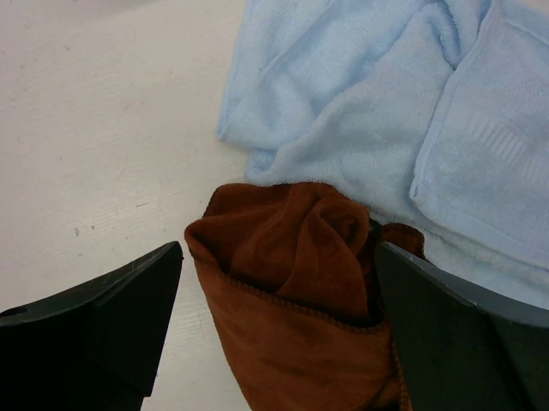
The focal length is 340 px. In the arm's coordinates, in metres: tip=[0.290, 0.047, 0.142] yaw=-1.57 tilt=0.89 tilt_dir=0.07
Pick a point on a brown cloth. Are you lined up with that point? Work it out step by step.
Brown cloth: pixel (283, 253)
Going straight down, the gripper lands at: (289, 238)
Offset right in the picture ≈ -0.004 m
Offset up in the picture ≈ -0.010 m
Picture right, in the arm's axes = (cos(yaw), sin(yaw)) = (cos(-1.57), sin(-1.57)) = (0.001, -1.000)
Picture up, in the arm's axes = (-sin(yaw), cos(yaw)) = (1.000, 0.001)
Move = offset right * picture right + offset up * picture up = -0.004 * (0.001, -1.000) + (-0.010) * (1.000, 0.001) = (-0.010, 0.004) m
Goal = tip + move = (0.290, 0.047) + (-0.010, 0.004) = (0.280, 0.051) m
Distance to move = sqrt((-0.010)^2 + 0.004^2) = 0.011 m
Lined up (within 0.02 m)? 0.011 < 0.02, so yes
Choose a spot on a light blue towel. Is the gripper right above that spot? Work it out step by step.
Light blue towel: pixel (341, 103)
Going straight down, the gripper lands at: (289, 238)
Offset right in the picture ≈ 0.034 m
Offset up in the picture ≈ 0.088 m
Picture right, in the arm's axes = (cos(yaw), sin(yaw)) = (cos(-1.57), sin(-1.57)) = (0.001, -1.000)
Picture up, in the arm's axes = (-sin(yaw), cos(yaw)) = (1.000, 0.001)
Move = offset right * picture right + offset up * picture up = 0.034 * (0.001, -1.000) + 0.088 * (1.000, 0.001) = (0.088, -0.034) m
Goal = tip + move = (0.290, 0.047) + (0.088, -0.034) = (0.378, 0.013) m
Distance to move = sqrt(0.088^2 + (-0.034)^2) = 0.094 m
Lined up (within 0.02 m)? 0.094 >= 0.02, so no
